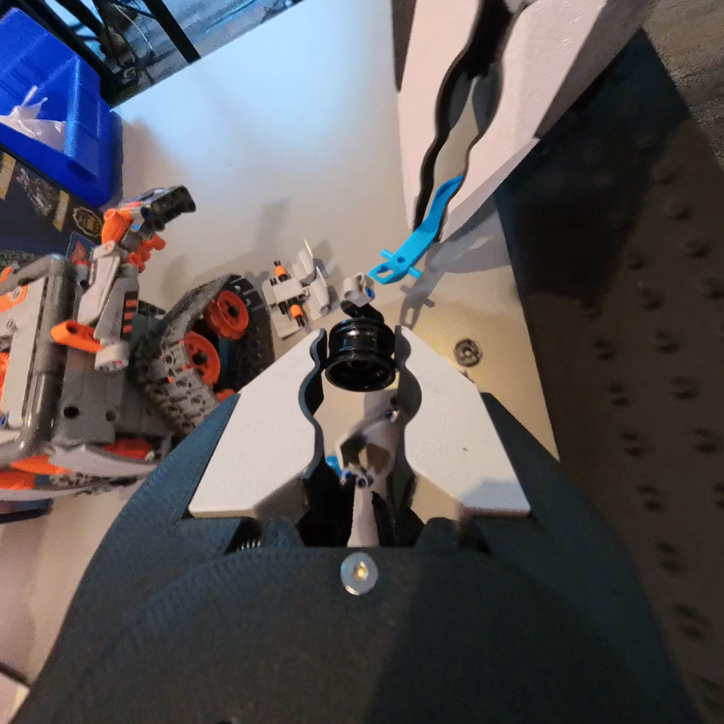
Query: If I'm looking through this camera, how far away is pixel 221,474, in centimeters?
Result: Pixel 221,474 sits about 6.9 cm away.
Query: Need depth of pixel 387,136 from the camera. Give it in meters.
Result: 0.250 m or so.
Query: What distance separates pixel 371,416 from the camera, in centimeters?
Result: Estimated at 19.3 cm.
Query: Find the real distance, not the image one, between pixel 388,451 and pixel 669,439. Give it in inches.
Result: ~5.1 in
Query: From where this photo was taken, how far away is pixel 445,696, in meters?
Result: Its depth is about 0.038 m.
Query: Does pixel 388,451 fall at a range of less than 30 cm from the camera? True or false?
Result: True.
